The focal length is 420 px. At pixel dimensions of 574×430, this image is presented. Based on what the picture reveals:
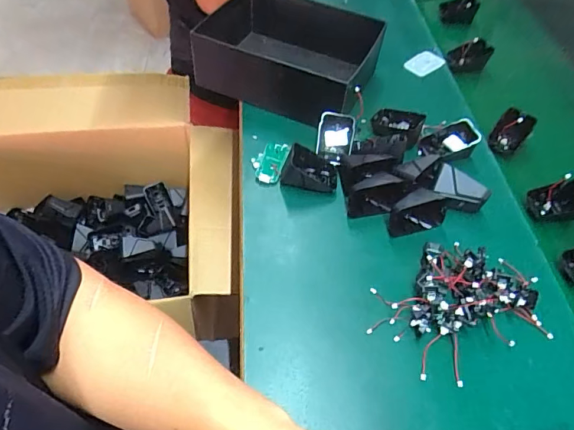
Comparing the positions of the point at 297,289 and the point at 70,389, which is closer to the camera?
the point at 70,389

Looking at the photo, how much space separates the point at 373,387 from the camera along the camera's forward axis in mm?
389

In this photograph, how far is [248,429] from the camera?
0.315 m

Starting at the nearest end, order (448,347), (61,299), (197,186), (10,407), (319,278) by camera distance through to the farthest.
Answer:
(10,407) < (61,299) < (448,347) < (319,278) < (197,186)

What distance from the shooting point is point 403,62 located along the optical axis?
2.323 feet

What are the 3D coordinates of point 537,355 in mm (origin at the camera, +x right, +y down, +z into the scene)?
(244, 137, 413)

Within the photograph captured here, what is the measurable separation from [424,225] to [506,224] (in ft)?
0.320

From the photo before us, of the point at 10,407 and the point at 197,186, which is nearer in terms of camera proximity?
the point at 10,407

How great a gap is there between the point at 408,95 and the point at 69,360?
0.627 metres

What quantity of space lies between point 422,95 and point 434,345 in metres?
0.457

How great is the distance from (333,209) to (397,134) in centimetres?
13.8

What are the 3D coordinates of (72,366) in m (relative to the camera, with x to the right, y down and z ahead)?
(-0.166, 0.118, 0.328)

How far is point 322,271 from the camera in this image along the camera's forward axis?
46.4 cm

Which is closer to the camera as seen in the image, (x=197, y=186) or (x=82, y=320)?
(x=82, y=320)

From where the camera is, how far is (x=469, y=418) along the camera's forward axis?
37.5 cm

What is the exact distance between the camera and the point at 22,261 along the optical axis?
28.8 cm

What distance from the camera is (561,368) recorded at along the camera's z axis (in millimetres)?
407

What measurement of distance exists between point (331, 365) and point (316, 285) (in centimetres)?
8.6

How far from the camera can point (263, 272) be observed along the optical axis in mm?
458

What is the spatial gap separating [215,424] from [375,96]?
57.3cm

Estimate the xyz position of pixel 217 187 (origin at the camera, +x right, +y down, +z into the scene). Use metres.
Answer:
(-0.120, -0.048, 0.732)

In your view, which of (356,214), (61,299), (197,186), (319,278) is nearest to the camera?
(61,299)

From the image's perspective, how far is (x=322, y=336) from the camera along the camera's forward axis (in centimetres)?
42.0
